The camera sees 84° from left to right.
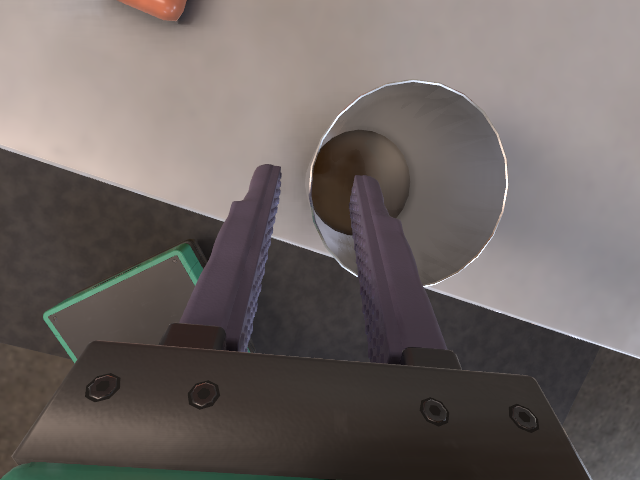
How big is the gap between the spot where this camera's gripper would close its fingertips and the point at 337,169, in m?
0.095

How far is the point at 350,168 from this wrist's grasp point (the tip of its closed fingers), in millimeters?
98

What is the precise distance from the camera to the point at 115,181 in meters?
0.285

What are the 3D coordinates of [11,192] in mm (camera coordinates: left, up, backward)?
(937, 144, -1080)

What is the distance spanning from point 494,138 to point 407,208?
3.95 inches

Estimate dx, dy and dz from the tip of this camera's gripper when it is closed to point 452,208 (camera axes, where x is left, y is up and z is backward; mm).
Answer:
(-80, -6, -44)

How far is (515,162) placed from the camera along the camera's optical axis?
12.90 inches

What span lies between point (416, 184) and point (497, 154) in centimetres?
8.7

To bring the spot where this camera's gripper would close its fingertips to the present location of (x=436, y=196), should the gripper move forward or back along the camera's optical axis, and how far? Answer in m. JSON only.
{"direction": "forward", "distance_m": 0.063}

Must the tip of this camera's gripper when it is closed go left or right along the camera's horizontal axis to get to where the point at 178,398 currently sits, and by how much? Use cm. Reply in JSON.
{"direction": "left", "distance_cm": 2.0}

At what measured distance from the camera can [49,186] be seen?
109.1cm

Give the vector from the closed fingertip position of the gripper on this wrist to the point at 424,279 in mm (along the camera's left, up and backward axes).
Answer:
(-54, -45, -12)

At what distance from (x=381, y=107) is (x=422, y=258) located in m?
0.087

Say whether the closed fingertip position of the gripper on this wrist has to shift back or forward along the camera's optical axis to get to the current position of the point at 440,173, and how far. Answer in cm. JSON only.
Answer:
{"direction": "forward", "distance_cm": 5.7}

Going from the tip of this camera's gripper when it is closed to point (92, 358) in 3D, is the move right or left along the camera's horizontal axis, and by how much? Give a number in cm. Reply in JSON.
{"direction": "left", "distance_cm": 3.5}

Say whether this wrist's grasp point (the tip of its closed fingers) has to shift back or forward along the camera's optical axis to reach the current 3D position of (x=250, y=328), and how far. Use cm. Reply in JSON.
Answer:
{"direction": "back", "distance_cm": 7.0}

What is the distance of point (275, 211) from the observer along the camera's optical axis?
14.3cm

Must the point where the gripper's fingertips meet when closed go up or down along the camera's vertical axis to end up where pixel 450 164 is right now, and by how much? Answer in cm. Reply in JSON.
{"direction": "up", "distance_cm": 2.0}

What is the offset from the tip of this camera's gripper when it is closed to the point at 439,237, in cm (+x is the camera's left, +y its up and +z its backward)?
(-7.2, -2.3, -4.2)

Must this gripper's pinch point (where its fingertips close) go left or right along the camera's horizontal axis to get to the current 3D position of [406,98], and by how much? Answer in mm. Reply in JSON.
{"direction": "right", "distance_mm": 45}
